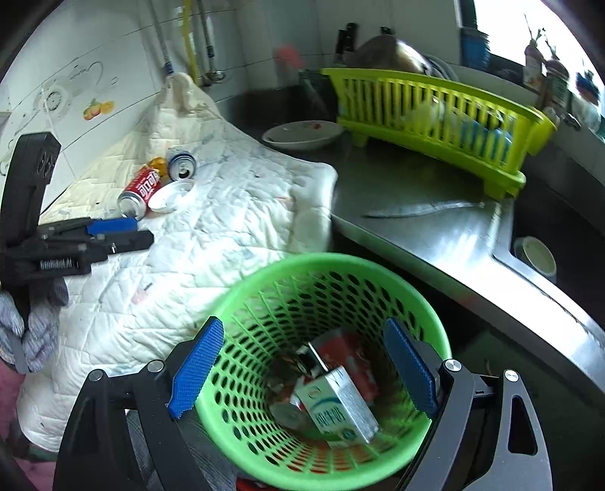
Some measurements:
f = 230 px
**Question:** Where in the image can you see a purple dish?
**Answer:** I can't see the purple dish here.

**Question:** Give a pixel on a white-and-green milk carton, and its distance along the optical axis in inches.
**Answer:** (x=340, y=408), 9.3 inches

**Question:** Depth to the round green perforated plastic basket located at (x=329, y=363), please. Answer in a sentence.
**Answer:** The camera sees the round green perforated plastic basket located at (x=329, y=363) at a depth of 11.4 inches.

